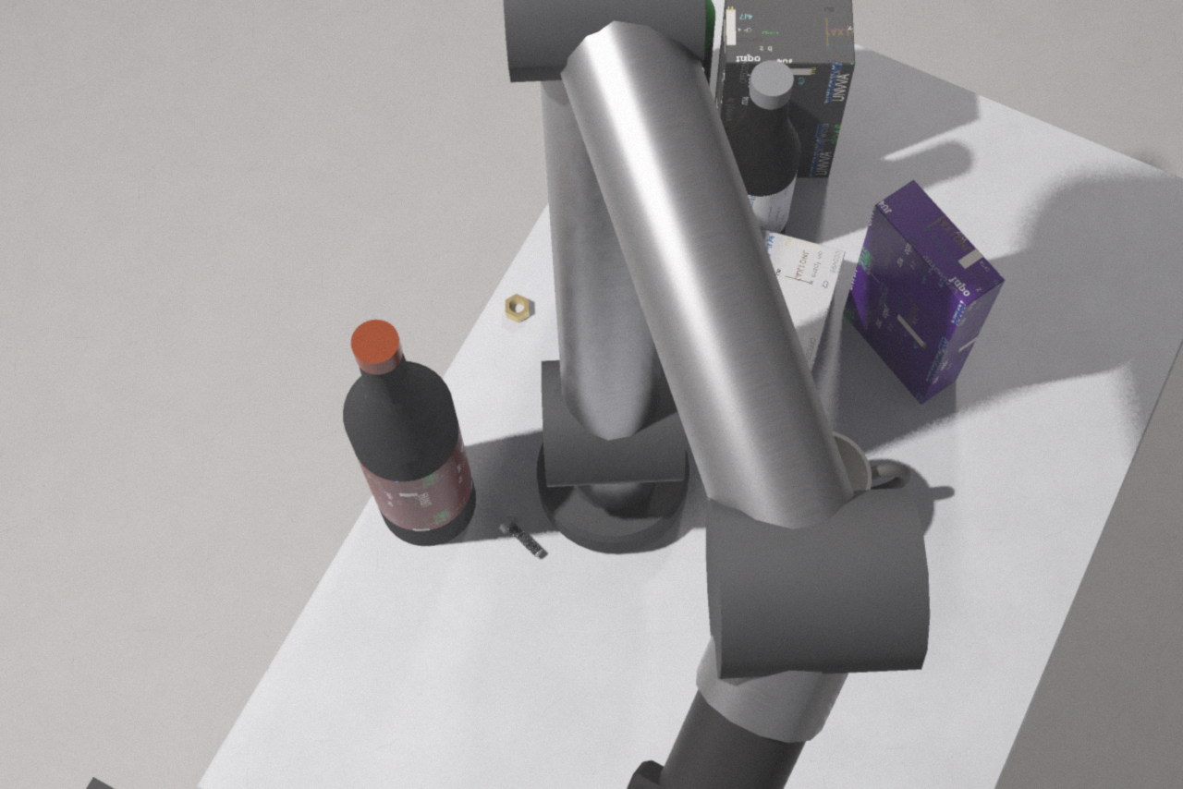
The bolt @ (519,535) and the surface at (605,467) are 0.15 m apart.
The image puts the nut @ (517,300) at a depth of 1.34 m.
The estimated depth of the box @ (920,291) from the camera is 1.18 m.
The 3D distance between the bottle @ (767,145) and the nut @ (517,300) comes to 0.26 m.
